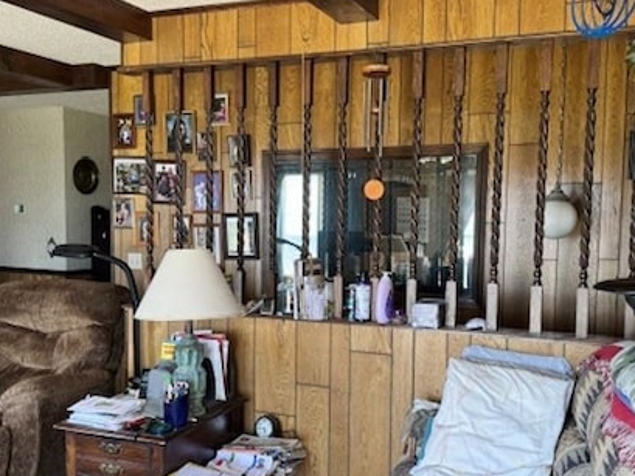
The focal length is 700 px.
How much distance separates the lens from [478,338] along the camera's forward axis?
2875 millimetres

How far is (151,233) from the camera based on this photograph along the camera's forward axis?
11.9 feet

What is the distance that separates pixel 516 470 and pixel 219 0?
7.92 ft

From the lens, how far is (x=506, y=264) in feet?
12.9

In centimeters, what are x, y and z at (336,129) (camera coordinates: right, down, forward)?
(11, -64, 414)

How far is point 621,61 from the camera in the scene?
367 centimetres

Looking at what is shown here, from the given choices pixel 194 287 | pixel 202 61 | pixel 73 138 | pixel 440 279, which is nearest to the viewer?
pixel 194 287

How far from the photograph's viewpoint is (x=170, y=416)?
277 centimetres

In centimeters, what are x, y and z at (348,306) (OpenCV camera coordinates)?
(14, 32, 323)

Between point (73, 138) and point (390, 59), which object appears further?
point (73, 138)

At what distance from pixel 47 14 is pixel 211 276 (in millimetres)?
1397

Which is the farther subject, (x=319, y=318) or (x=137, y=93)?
(x=137, y=93)

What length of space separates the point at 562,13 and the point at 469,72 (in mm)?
1141

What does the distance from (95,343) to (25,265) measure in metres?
3.59

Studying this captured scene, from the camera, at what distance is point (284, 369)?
324cm

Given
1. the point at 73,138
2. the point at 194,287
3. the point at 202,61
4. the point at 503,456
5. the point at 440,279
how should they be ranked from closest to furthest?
the point at 503,456
the point at 194,287
the point at 202,61
the point at 440,279
the point at 73,138

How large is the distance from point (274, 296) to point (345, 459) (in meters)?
0.90

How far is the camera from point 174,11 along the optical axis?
3.47 meters

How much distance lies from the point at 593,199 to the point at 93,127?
15.6ft

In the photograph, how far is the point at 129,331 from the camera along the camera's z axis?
3549mm

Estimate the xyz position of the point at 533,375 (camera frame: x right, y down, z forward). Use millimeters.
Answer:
(781, 501, 2498)

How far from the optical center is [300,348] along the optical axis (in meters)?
3.21
